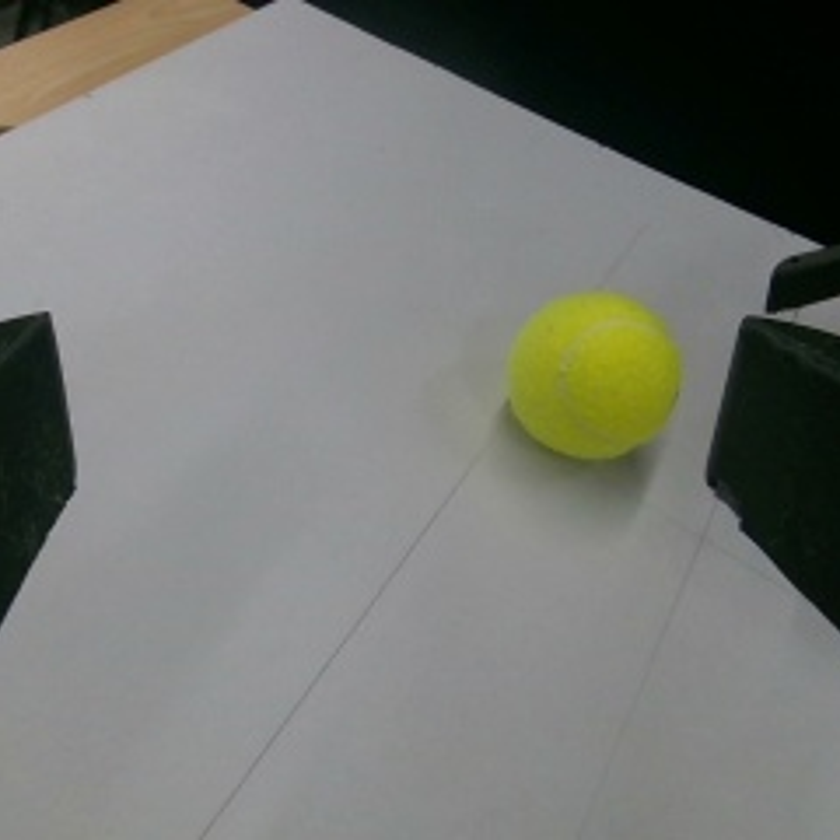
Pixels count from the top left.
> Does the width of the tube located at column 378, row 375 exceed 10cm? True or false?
Not in this picture
> How much jaw opening does the ball located at column 589, row 372 require? I need it in centimeters. Number only.
6.3
